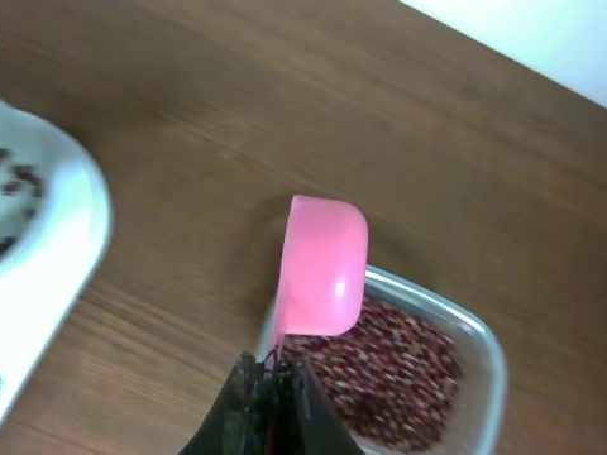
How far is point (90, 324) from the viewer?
0.29 metres

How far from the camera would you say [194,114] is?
0.35 meters

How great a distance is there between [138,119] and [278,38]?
15.6 centimetres

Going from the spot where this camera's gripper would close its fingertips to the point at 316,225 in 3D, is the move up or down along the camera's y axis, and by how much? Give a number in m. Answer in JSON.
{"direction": "up", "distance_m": 0.035}

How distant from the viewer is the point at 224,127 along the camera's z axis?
0.35 m

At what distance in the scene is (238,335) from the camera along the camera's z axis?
0.31 metres

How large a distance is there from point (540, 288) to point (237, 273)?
0.28m

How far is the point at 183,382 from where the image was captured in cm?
29.4

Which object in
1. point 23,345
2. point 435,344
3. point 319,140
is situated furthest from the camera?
point 319,140

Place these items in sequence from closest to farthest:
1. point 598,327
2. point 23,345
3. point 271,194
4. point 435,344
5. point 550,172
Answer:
1. point 23,345
2. point 435,344
3. point 271,194
4. point 598,327
5. point 550,172

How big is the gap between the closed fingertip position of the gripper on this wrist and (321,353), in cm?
18.8

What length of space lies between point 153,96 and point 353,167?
185 mm

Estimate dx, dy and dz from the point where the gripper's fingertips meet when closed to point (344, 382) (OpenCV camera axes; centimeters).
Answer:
(3.3, 7.1, 18.6)

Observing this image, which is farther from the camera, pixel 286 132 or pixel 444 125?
pixel 444 125

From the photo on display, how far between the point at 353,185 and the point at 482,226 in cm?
13.2

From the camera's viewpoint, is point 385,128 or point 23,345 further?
point 385,128

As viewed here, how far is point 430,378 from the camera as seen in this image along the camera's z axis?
0.30m

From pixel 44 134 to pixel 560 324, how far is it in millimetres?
461

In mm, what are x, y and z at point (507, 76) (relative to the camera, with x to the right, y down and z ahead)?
(222, -165, 456)

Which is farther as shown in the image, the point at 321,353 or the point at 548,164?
the point at 548,164

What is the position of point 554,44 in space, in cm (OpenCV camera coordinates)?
(25.3, -18.5, 42.6)

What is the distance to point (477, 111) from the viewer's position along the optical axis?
431 millimetres

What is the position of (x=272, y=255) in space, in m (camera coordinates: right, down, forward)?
(-0.026, 0.023, 0.335)

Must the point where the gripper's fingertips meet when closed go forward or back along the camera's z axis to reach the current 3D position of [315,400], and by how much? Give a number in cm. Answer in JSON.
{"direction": "back", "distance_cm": 2.4}

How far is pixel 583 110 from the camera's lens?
0.47m

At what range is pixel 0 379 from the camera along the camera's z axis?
0.808 feet

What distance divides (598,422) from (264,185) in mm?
362
